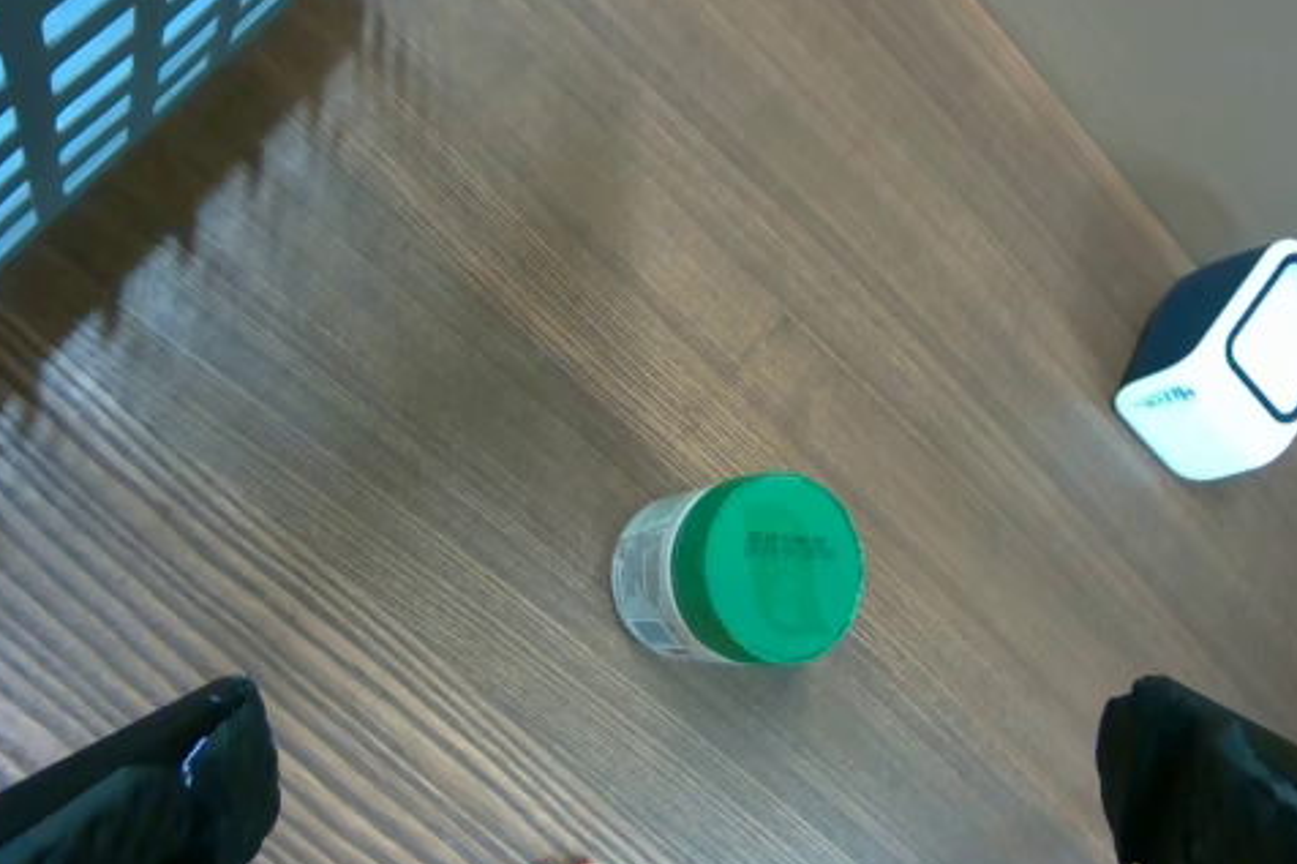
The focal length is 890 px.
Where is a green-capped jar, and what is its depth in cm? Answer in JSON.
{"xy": [739, 557], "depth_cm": 29.5}
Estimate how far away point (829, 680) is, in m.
0.400
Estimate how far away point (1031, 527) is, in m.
0.482
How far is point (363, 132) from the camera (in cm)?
35.1
